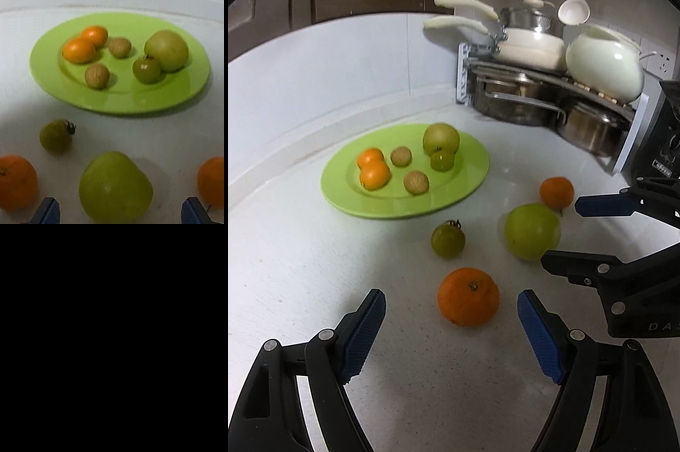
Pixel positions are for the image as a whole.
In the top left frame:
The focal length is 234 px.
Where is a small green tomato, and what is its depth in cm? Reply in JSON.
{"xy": [56, 135], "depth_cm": 18.4}
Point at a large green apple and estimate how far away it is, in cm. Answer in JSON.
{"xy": [115, 188], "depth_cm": 13.6}
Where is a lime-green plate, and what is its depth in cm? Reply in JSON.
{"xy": [177, 100], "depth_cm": 22.1}
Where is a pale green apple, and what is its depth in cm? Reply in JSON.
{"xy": [167, 50], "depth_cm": 23.8}
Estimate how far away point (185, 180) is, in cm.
18.9
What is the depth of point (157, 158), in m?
0.201
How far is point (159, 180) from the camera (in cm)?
18.8
